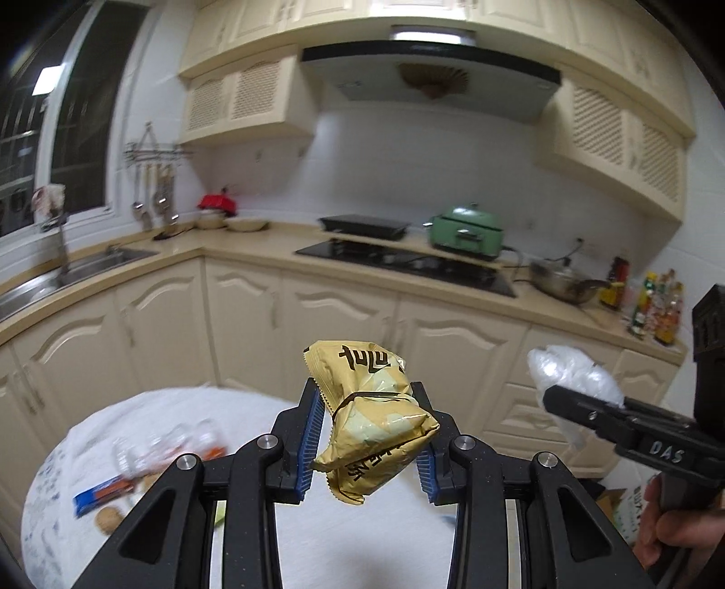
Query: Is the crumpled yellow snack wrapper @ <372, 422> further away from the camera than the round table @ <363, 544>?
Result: No.
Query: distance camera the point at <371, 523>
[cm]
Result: 23.3 cm.
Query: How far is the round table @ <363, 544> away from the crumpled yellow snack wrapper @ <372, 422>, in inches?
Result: 8.9 in.
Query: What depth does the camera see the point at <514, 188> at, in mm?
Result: 1113 mm.
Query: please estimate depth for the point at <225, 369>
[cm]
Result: 117.3 cm.
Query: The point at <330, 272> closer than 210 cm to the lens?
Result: Yes.
